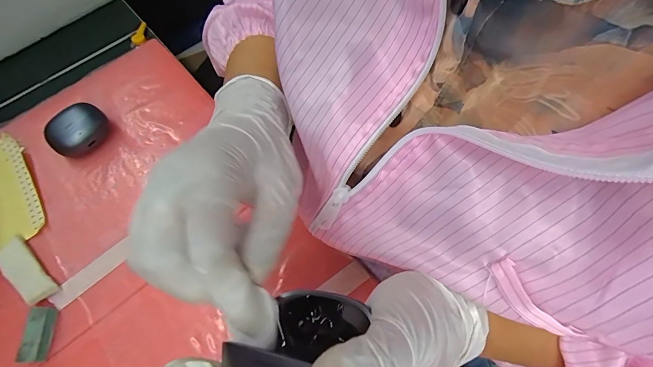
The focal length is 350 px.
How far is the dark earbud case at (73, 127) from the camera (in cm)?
35.3
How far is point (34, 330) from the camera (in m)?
0.271
